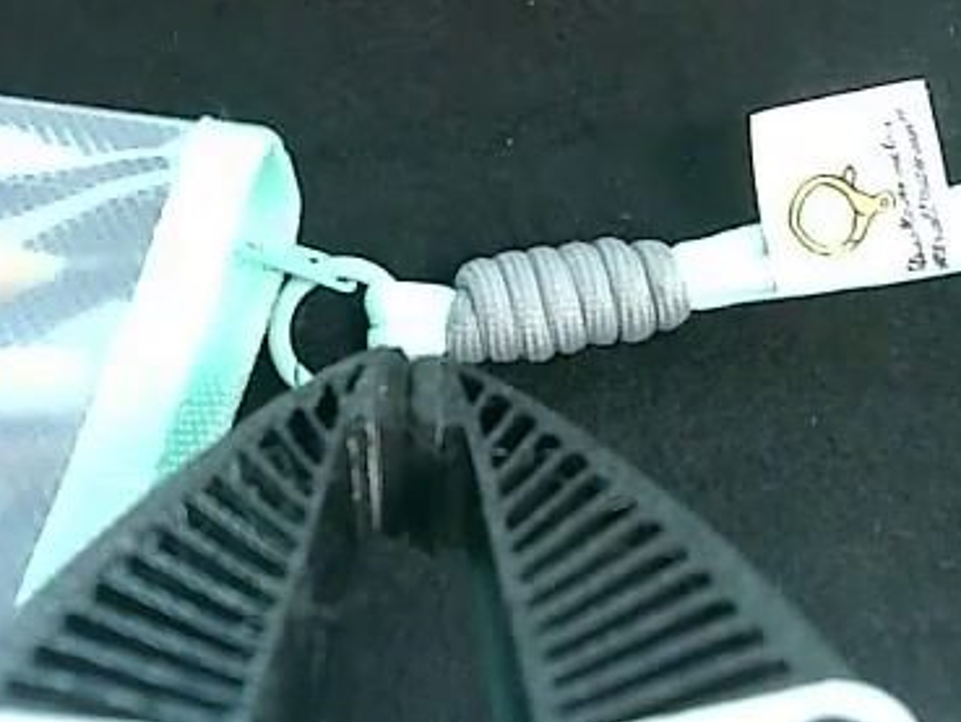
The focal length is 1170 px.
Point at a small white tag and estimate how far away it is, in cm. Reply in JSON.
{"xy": [850, 170], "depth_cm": 16.7}
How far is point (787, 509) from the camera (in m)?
0.169
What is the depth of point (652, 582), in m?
0.094
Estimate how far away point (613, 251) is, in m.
0.172
